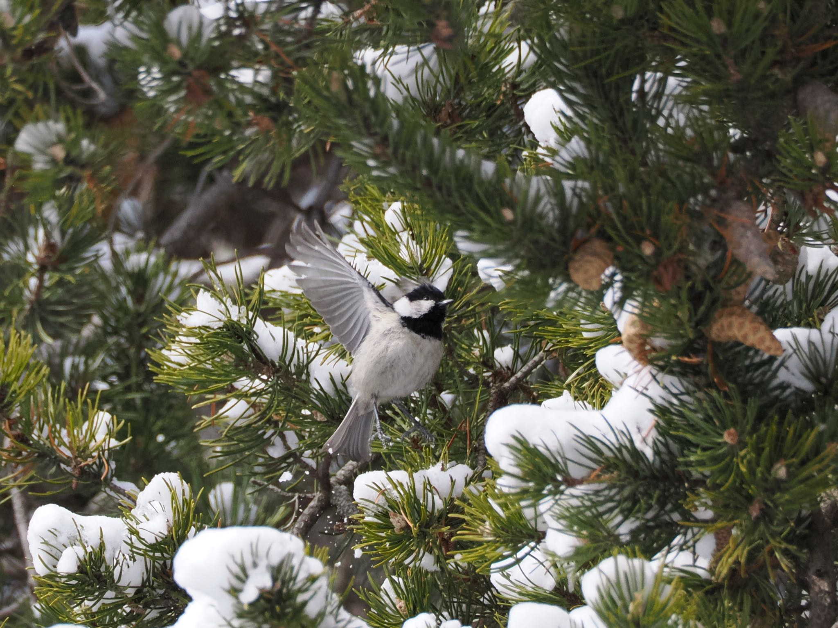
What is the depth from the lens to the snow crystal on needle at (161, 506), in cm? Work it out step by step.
Opposite edges: (177, 473), (139, 535)
Real size across the view ≈ 4.1 cm
Apparent size = √((177 − 139)² + (535 − 473)²) = 73 px
Focal length ≈ 10140 px
Distance from the camera = focal length × real size / apparent size = 10140 × 4.1 / 73 = 569.5 cm
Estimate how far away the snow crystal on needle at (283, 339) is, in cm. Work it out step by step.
Opposite edges: (253, 330), (306, 350)
Real size across the view ≈ 3.2 cm
Apparent size = √((306 − 253)² + (350 − 330)²) = 57 px
Distance from the camera = focal length × real size / apparent size = 10140 × 3.2 / 57 = 569.3 cm
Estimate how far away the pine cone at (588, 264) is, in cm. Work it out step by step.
Opposite edges: (603, 240), (579, 285)
Real size across the view ≈ 2.6 cm
Apparent size = √((603 − 579)² + (285 − 240)²) = 51 px
Distance from the camera = focal length × real size / apparent size = 10140 × 2.6 / 51 = 516.9 cm
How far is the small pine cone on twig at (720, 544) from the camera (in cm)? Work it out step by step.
Opposite edges: (726, 526), (711, 568)
Real size across the view ≈ 2.5 cm
Apparent size = √((726 − 711)² + (568 − 526)²) = 45 px
Distance from the camera = focal length × real size / apparent size = 10140 × 2.5 / 45 = 563.3 cm
